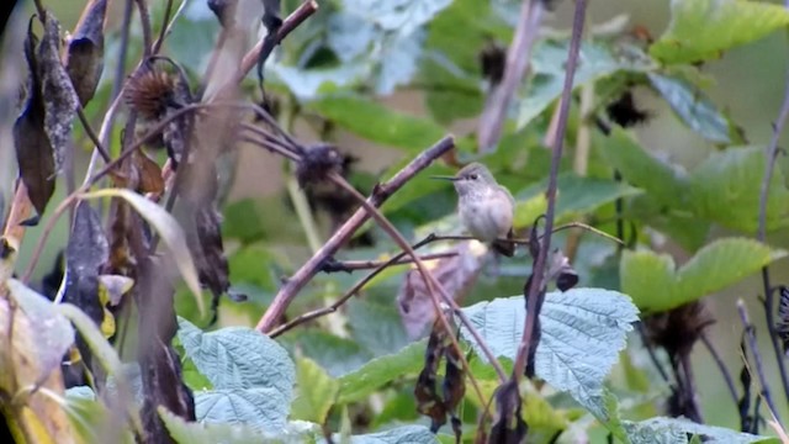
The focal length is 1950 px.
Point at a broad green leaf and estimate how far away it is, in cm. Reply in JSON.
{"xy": [562, 337], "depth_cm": 113.8}
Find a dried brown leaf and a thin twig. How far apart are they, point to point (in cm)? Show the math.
Dried brown leaf: at (33, 136), depth ≈ 107.1 cm
Thin twig: at (347, 232), depth ≈ 116.3 cm
Difference in the image plane ≈ 17.8 cm
Depth difference = 116.3 - 107.1 = 9.2 cm
Total distance = √(difference in the image plane² + depth difference²) = √(17.8² + 9.2²) = 20.0 cm
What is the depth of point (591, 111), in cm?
179.7
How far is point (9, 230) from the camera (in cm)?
113.5
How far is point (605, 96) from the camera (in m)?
1.802
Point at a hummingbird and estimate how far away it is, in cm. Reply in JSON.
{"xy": [485, 206], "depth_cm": 124.1}
